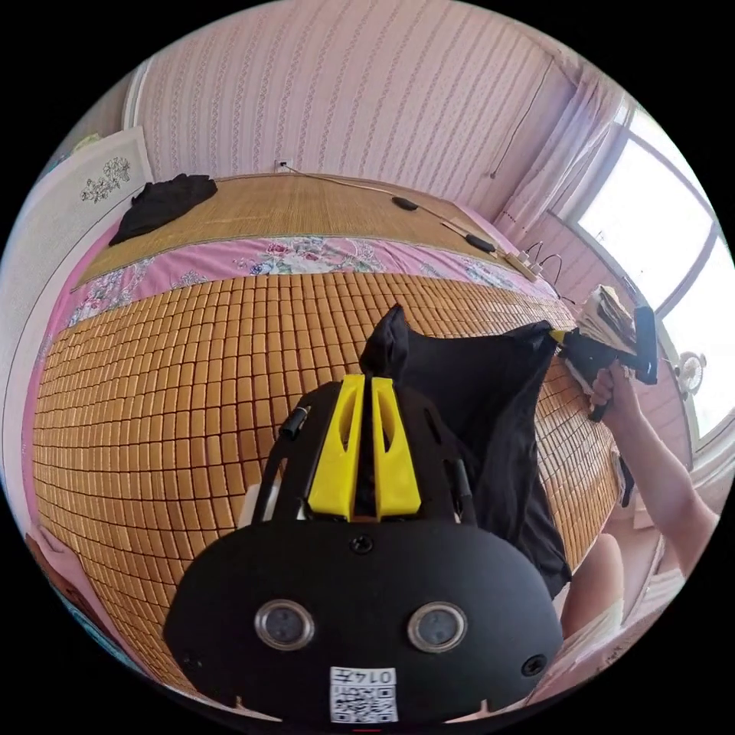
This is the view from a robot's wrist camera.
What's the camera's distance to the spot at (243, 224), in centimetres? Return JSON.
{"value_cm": 55.3}
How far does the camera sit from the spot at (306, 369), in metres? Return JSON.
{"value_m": 0.365}
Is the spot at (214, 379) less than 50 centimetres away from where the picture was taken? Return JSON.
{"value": true}
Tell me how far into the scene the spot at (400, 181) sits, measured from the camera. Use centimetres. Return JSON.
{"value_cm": 125.0}
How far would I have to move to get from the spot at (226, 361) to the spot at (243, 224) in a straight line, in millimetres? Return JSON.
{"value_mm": 565}
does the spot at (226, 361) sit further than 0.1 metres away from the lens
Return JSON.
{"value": true}
